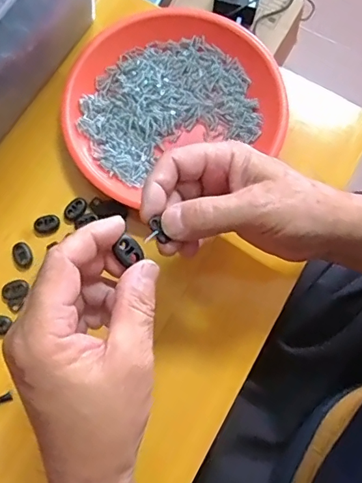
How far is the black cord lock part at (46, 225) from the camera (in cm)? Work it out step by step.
Endpoints: (33, 225), (60, 225)
Real size ≈ 2.3 cm
Size in the image = 60 - 33 = 27 px
Focal length ≈ 470 px
Depth = focal length × real size / size in the image = 470 × 2.3 / 27 = 40.0 cm
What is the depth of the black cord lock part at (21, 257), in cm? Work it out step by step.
Endpoints: (22, 241), (22, 270)
Real size ≈ 2.4 cm
Size in the image = 270 - 241 = 29 px
Depth = focal length × real size / size in the image = 470 × 2.4 / 29 = 38.9 cm
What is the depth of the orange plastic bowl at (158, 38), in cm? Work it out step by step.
Endpoints: (65, 143), (275, 61)
Real size ≈ 20.3 cm
Size in the image = √((275 - 65)² + (143 - 61)²) = 225 px
Depth = focal length × real size / size in the image = 470 × 20.3 / 225 = 42.4 cm
